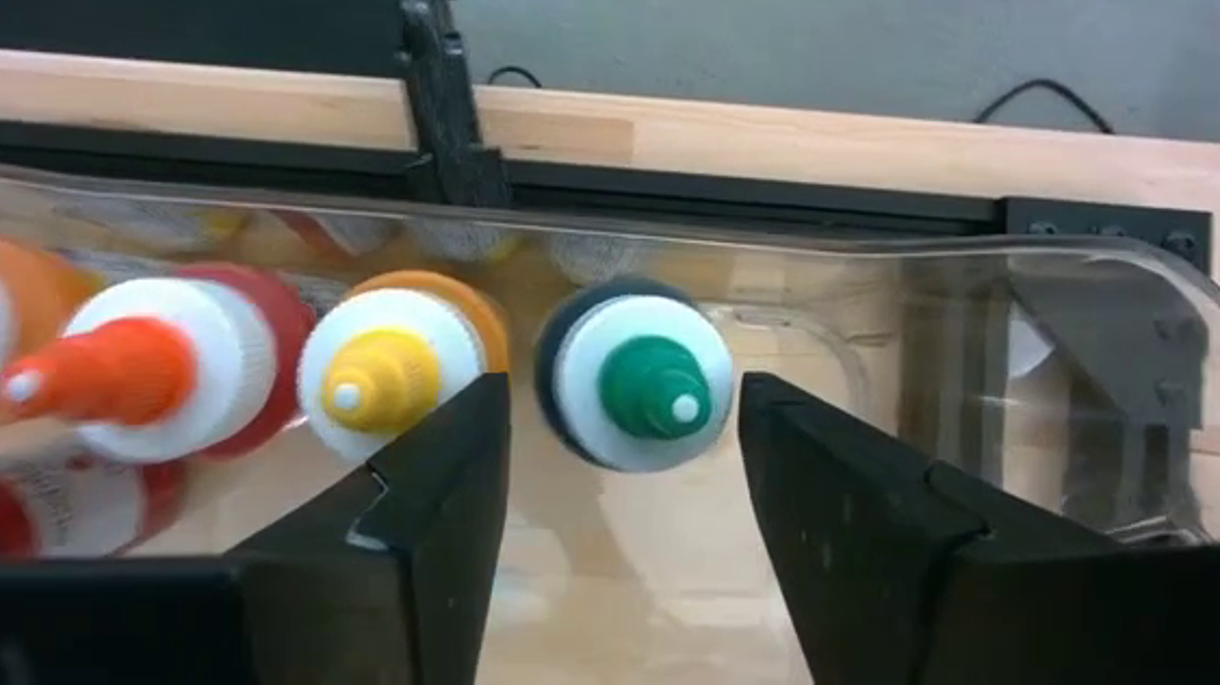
(1) Please tell me the depth of the green-tipped bottle seen at (633, 386) as seen from the camera. A rough figure will do.
Solution: 10 centimeters.
(2) need distance the orange-tipped red bottle seen at (165, 365) to the yellow-tipped bottle seen at (388, 358)
A rough figure will do.
Solution: 3 centimeters.
(3) What is the distance between the camera and the orange-tipped red bottle seen at (165, 365)? A rough figure will do.
Solution: 9 centimeters.
(4) distance from camera to the yellow-tipped bottle seen at (388, 358)? A rough figure will do.
Solution: 10 centimeters.
